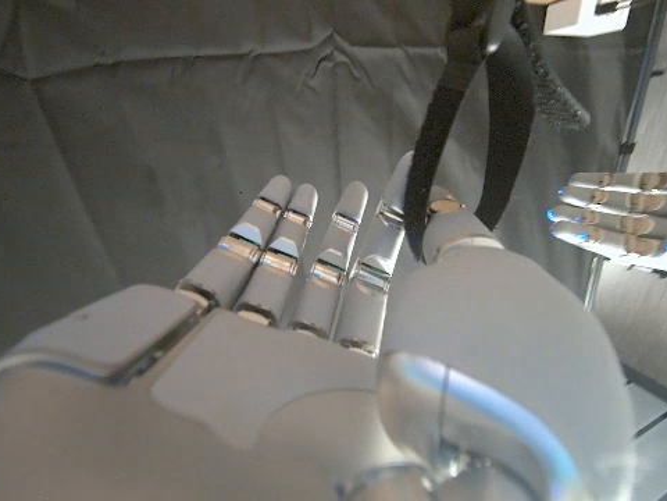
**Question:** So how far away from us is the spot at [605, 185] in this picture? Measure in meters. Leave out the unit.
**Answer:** 0.276

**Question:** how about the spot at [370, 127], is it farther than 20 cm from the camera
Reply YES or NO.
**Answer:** YES.

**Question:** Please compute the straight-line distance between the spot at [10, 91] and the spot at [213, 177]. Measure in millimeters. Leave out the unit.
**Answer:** 239

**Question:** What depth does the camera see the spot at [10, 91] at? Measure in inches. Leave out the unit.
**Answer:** 15.5

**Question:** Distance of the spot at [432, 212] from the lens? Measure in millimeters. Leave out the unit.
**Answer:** 105

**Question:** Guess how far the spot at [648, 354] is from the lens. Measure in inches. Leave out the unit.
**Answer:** 61.3

